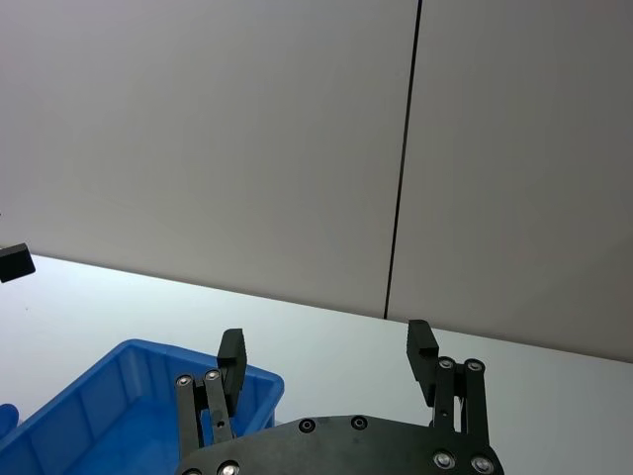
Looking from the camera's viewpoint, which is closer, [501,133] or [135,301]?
[501,133]

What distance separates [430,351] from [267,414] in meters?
0.22

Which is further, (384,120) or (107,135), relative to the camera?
(107,135)

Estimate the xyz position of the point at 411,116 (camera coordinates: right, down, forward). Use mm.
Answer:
(117, -146, 465)

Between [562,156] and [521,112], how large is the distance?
6.8 centimetres

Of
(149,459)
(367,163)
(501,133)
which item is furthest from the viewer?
(367,163)

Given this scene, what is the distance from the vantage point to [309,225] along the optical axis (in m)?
0.56

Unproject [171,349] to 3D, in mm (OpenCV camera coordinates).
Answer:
(-142, 111, 386)

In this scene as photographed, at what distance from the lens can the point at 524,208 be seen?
0.46 meters

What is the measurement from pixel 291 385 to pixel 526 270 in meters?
0.33

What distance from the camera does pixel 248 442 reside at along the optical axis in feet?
0.33

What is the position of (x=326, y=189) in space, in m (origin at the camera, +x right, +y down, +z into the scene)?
(0.017, -0.066, 0.528)

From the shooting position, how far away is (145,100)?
0.55m

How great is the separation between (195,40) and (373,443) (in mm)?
538

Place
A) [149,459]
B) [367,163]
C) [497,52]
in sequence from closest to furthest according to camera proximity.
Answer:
1. [149,459]
2. [497,52]
3. [367,163]

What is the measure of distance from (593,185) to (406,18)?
11.05 inches

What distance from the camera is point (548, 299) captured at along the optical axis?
1.630 ft

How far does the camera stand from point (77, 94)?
1.898 feet

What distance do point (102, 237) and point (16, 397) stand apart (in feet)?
0.99

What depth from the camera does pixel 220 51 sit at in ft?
1.64

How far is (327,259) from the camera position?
567 mm

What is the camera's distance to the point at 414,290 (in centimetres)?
54.7

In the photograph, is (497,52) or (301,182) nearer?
(497,52)
